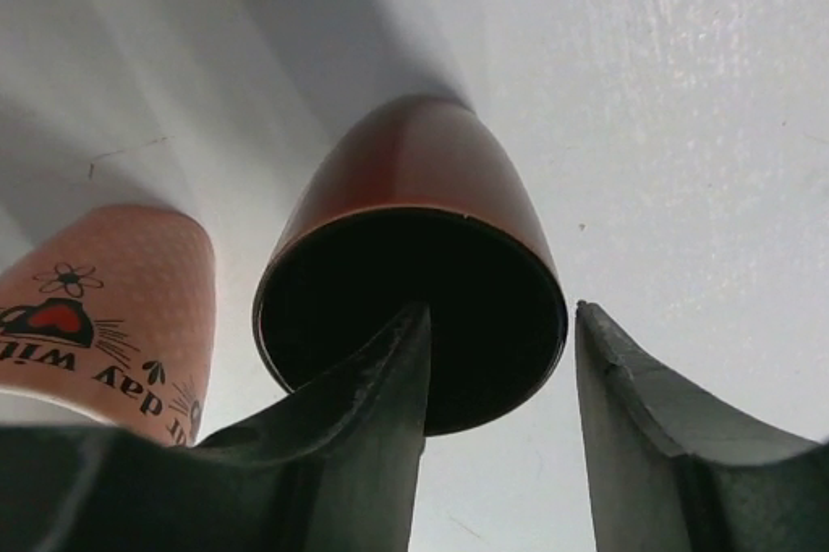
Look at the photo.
The axial distance from the jaws to the brown mug at x=355, y=267 is 2.2 centimetres.
Seen from the wrist camera, the brown mug at x=355, y=267 is offset from the fingertips by 4.0 centimetres to the left.
